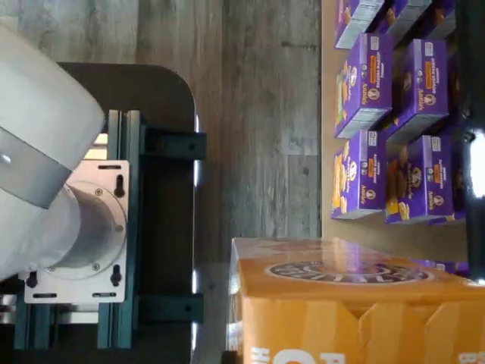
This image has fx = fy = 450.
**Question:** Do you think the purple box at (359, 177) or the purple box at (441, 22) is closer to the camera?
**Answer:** The purple box at (359, 177) sits closer.

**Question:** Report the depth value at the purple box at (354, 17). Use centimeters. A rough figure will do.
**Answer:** The depth is 91 cm.

